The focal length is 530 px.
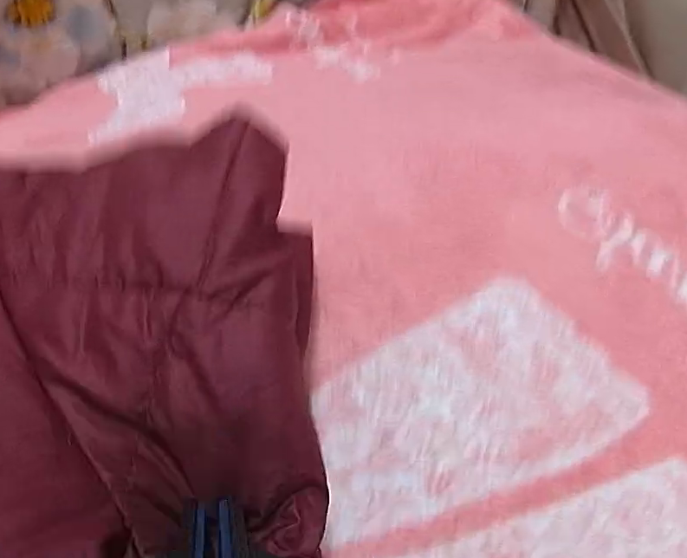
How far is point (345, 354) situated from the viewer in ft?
0.676

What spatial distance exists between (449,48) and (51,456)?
62.5 cm

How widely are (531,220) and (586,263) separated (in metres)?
0.043

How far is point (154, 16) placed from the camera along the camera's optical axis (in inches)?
26.45

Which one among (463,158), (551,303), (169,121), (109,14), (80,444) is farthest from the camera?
(109,14)

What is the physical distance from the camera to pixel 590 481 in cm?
15.0

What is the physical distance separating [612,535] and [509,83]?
0.444 meters

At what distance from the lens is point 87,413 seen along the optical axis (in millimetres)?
129

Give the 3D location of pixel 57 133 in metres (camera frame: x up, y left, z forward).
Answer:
(0.182, 0.313, 0.537)

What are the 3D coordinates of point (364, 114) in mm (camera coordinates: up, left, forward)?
(134, -22, 426)

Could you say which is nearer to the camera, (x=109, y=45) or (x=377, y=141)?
(x=377, y=141)

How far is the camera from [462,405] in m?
0.180

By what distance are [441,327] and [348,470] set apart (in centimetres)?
7.5

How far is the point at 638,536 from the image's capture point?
13.1cm

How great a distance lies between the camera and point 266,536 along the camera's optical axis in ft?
0.387

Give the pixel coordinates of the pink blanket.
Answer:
(558, 323)

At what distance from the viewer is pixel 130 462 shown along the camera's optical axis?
0.124 m

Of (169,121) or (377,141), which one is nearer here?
(377,141)
